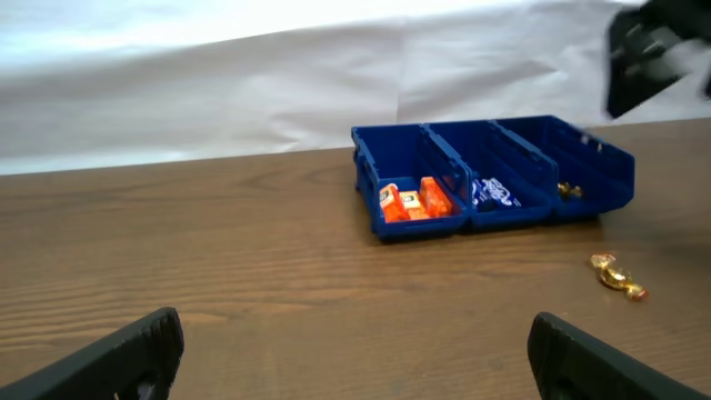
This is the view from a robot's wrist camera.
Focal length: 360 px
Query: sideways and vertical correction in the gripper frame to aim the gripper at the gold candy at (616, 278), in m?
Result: 0.235m right; 0.138m down
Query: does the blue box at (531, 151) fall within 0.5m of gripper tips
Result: yes
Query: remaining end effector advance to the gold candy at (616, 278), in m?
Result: ~0.209m
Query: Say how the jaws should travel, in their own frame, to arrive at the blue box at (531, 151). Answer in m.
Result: 0.189m right; 0.059m down; 0.336m forward
